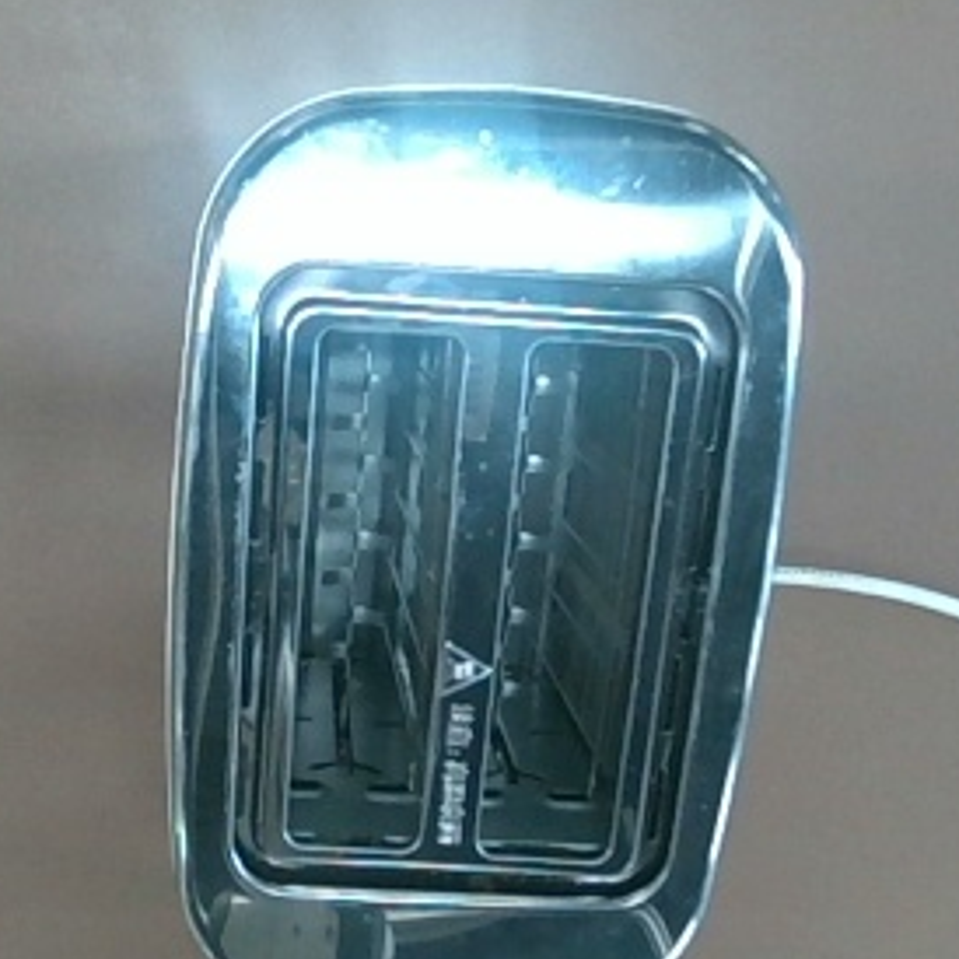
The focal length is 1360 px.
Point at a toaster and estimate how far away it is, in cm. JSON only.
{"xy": [477, 593], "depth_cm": 34.8}
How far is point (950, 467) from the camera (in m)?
0.524
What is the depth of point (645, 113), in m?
0.327
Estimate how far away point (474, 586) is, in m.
0.347
